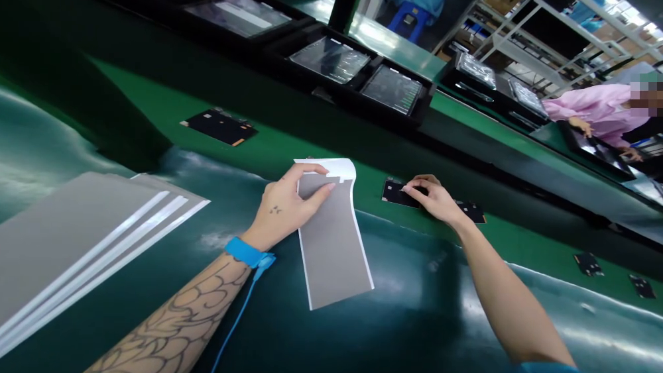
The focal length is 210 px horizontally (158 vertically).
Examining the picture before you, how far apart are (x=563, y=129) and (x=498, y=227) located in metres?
0.913

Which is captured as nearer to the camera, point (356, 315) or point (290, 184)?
point (290, 184)

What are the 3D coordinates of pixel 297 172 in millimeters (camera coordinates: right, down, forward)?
(-43, -26, 300)

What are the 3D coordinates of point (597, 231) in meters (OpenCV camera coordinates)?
(0.851, 0.204, 0.506)

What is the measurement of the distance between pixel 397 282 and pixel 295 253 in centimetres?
17.8

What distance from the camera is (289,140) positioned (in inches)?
16.49

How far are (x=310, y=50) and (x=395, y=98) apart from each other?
0.266 m

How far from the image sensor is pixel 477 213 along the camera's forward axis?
43.8 centimetres

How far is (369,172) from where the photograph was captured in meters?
0.427

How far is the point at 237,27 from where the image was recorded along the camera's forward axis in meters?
0.503

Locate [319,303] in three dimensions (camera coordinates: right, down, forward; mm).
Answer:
(-12, 213, 316)

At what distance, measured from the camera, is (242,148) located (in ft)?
1.286

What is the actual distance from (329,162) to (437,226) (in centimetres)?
27.5

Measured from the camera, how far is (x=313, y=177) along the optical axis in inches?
12.91

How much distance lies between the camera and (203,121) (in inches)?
16.07

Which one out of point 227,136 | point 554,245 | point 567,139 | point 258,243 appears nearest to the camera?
point 258,243

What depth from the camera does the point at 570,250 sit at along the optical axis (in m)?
0.454

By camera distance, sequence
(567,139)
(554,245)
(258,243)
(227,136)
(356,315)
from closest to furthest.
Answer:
(258,243), (356,315), (227,136), (554,245), (567,139)

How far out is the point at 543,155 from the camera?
0.626m

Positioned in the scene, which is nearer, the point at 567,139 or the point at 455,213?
the point at 455,213

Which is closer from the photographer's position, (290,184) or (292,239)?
(290,184)

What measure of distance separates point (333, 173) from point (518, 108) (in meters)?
0.815

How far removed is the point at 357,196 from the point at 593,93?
1.376m
